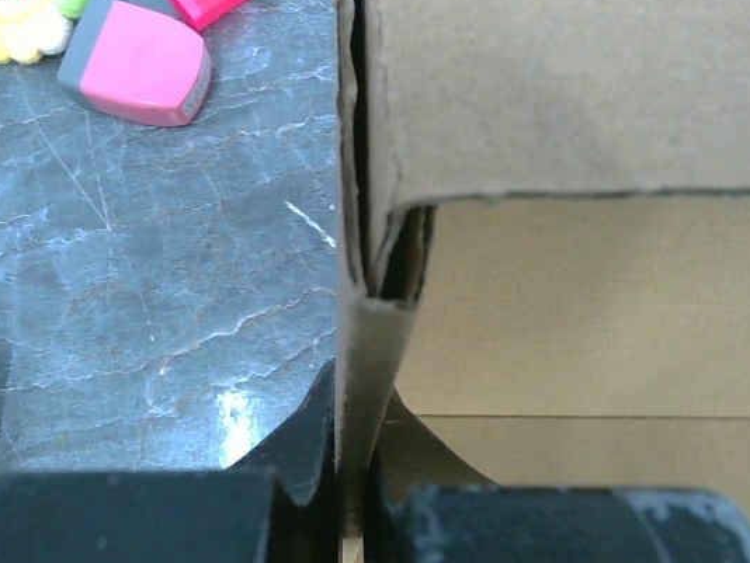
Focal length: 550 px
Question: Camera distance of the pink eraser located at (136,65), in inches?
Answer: Around 8.7 in.

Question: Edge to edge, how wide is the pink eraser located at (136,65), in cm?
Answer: Best guess: 5.5 cm.

